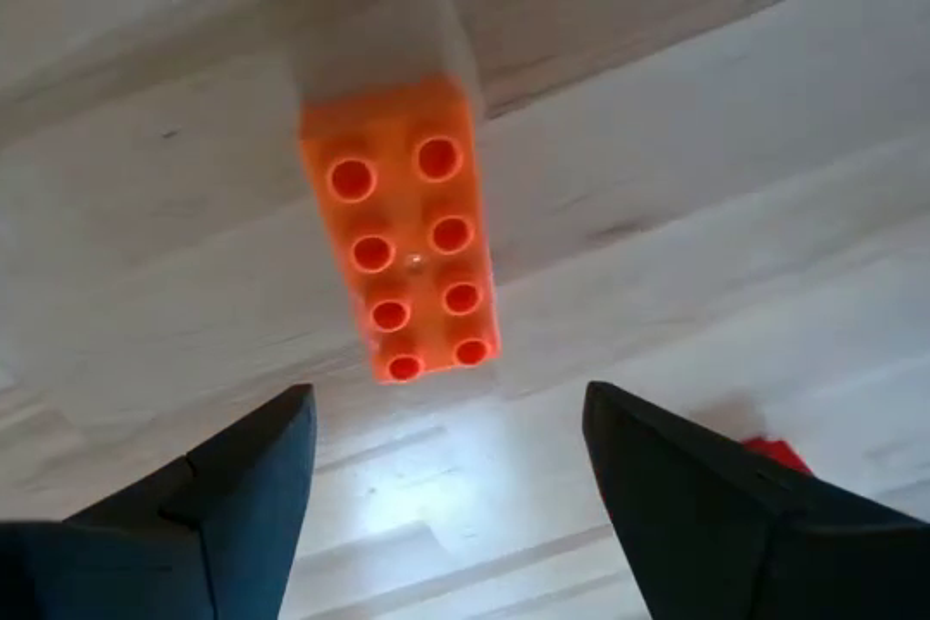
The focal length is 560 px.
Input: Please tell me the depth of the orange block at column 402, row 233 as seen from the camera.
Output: approx. 113 millimeters
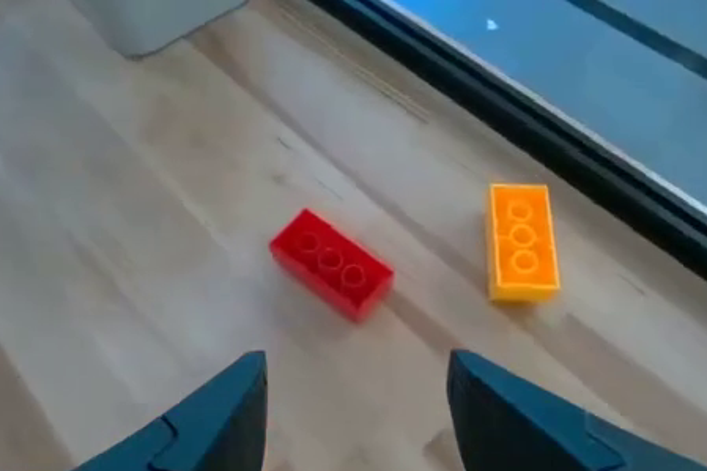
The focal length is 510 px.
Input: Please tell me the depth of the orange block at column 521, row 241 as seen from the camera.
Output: approx. 282 millimeters
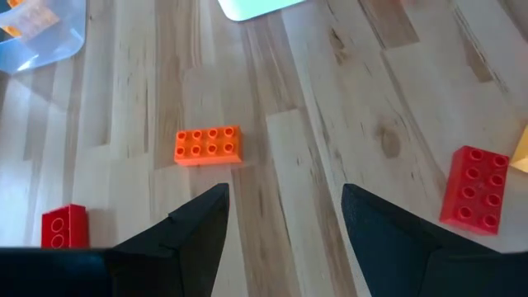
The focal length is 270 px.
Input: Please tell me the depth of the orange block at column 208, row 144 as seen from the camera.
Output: approx. 258 millimeters
